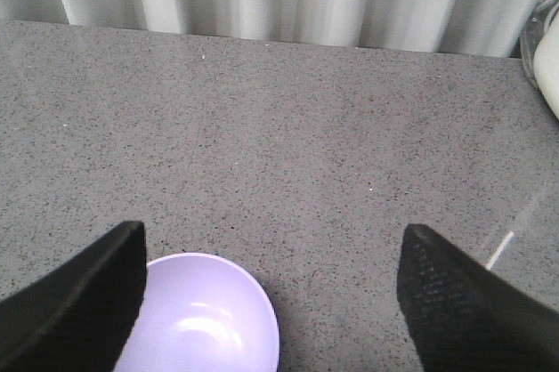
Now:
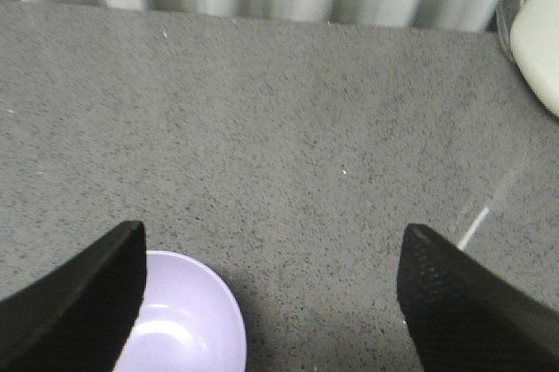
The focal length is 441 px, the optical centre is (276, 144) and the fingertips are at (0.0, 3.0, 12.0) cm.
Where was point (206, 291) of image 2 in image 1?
[242, 292]
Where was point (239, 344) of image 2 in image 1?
[273, 344]
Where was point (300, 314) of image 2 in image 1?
[327, 321]
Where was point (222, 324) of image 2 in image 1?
[257, 324]
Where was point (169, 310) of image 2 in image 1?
[208, 309]
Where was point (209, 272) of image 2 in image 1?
[246, 275]
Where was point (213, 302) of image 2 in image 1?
[248, 303]
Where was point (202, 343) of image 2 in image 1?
[238, 342]
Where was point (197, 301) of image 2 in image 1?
[233, 301]
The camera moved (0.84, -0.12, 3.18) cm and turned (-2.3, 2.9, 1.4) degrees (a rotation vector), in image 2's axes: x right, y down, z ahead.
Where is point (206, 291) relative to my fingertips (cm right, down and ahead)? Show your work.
Same point in image 1: (242, 292)
Lens distortion: small
Without the rotation = (242, 292) rotated by (2.3, -2.9, -1.4) degrees = (223, 274)
Parallax in x = 223 - 206 = 17 px
Pixels from centre = 223 - 276 = -53 px
Depth = (focal length * move right - pixels from centre * move ahead) / parallax = (441 * 0.84 - (-53) * 3.18) / 17 = (370.44 - (-168.54)) / 17 = 538.98 / 17 = 31.7 cm
Right of the camera = (x - centre x) * depth / focal length = (206 - 276) * 31.7 / 441 = -5.0 cm
Down from the camera = (y - centre y) * depth / focal length = (291 - 144) * 31.7 / 441 = 10.6 cm
Offset = (right, down, depth) - fingertips = (-5.0, 10.6, 31.7) - (0.0, 3.0, 12.0) = (-5.0, 7.6, 19.7) cm
If I closed now, would that point be between the fingertips? no
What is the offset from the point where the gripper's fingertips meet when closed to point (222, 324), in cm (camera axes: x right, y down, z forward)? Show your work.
Same point in image 1: (257, 324)
Lens distortion: small
Without the rotation = (257, 324) rotated by (2.3, -2.9, -1.4) degrees = (239, 305)
Parallax in y = 305 - 324 = -19 px
Pixels from centre = 305 - 144 = 161 px
Depth = (focal length * move down - pixels from centre * move ahead) / parallax = (441 * (-0.12) - 161 * 3.18) / (-19) = (-52.92 - 511.98) / (-19) = -564.9 / (-19) = 29.7 cm
Right of the camera = (x - centre x) * depth / focal length = (222 - 276) * 29.7 / 441 = -3.6 cm
Down from the camera = (y - centre y) * depth / focal length = (324 - 144) * 29.7 / 441 = 12.1 cm
Offset = (right, down, depth) - fingertips = (-3.6, 12.1, 29.7) - (0.0, 3.0, 12.0) = (-3.6, 9.1, 17.7) cm
If I closed now, would that point be between the fingertips? no
